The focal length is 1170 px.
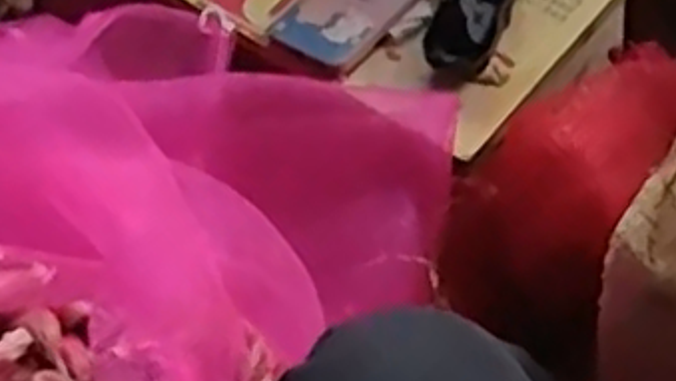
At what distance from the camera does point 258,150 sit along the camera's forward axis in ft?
2.720

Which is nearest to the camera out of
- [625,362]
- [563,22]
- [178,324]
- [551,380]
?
[178,324]

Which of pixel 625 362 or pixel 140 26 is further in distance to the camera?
pixel 140 26

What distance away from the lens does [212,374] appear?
0.488 metres

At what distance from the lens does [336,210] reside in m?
0.822

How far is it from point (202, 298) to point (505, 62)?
1.546 feet

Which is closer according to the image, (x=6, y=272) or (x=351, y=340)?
(x=351, y=340)

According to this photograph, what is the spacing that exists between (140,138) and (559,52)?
0.521m

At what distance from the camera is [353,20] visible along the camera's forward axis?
0.920 m

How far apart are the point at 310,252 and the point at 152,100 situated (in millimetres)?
147

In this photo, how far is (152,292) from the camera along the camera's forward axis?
0.468 meters

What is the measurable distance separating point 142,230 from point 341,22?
49.4 cm

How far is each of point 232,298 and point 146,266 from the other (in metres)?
0.037

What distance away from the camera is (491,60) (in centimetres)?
88.4

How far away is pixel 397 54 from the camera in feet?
2.971

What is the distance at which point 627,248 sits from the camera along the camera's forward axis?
0.652 metres

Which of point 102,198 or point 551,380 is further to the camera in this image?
point 551,380

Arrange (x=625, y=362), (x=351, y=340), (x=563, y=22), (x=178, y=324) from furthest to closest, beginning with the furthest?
1. (x=563, y=22)
2. (x=625, y=362)
3. (x=178, y=324)
4. (x=351, y=340)

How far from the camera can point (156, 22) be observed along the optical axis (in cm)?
87.1

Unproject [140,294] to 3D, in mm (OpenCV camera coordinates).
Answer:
(-77, 41, 468)

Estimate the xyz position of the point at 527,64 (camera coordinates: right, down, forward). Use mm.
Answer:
(144, -96, 887)

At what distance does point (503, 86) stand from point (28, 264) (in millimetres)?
450

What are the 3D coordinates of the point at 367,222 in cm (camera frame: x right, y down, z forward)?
(2.1, 2.2, 81.6)
